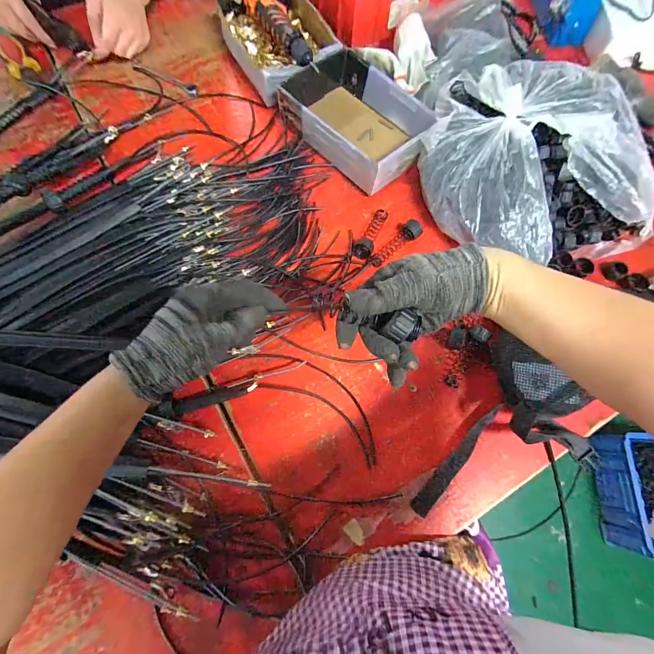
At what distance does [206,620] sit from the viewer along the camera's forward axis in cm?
38.5

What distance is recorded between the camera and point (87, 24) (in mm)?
639

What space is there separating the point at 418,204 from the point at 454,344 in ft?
0.857

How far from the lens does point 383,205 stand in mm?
584

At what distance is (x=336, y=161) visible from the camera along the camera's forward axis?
1.939ft

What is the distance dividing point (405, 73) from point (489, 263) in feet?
1.860

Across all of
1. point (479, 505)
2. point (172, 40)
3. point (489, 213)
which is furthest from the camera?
point (172, 40)

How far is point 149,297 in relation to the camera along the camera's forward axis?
0.478m

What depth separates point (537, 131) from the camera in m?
0.522

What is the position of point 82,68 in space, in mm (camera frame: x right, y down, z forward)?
(-489, -518, 666)

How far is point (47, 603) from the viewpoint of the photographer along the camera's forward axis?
385 mm

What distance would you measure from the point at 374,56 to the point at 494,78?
0.775 feet

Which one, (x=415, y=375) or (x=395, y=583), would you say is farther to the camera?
(x=415, y=375)

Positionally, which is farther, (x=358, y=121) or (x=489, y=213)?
(x=358, y=121)

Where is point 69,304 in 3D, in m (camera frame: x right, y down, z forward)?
(-0.347, -0.031, 0.448)

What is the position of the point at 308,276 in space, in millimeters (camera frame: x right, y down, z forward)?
(-29, -81, 535)

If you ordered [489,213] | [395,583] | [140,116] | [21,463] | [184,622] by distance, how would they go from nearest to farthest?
[21,463]
[395,583]
[184,622]
[489,213]
[140,116]

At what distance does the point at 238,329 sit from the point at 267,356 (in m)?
0.226

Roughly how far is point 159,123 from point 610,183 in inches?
30.74

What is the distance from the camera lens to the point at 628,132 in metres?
0.535

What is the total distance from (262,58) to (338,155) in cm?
30.6

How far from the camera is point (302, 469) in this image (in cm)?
45.1

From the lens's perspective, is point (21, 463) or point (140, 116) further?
point (140, 116)
